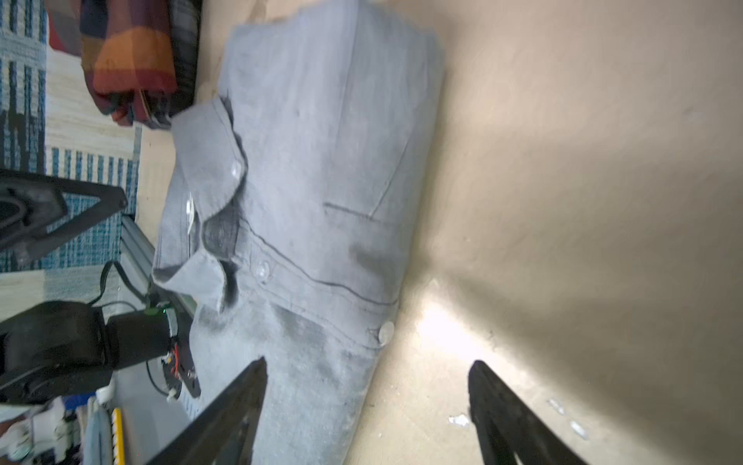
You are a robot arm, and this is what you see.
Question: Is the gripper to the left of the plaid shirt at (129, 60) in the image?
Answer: No.

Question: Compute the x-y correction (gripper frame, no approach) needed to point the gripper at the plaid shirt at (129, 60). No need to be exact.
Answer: 0.24 m left; 0.11 m up.

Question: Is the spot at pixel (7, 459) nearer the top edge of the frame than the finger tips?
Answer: No.

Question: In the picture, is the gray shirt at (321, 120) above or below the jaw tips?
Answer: Above.

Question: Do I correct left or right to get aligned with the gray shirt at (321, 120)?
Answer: Left.

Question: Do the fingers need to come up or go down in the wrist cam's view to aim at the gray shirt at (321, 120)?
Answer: Up.

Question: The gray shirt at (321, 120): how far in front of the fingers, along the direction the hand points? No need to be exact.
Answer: 0.06 m.

